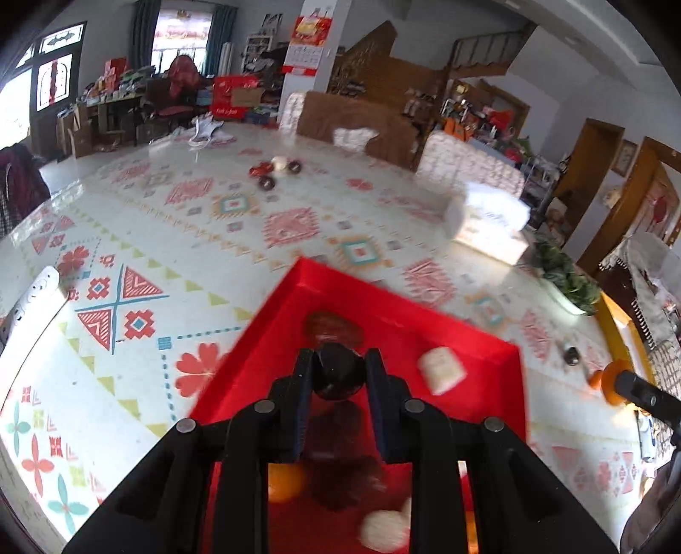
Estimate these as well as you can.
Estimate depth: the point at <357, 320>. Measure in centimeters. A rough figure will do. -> 23 cm
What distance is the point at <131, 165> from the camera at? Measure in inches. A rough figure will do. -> 15 in
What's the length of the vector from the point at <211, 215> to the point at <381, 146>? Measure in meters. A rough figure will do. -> 0.67 m
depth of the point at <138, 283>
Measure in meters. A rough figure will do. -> 0.20 m
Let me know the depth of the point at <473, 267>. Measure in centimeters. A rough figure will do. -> 36 cm
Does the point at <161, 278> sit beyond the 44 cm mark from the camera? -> No
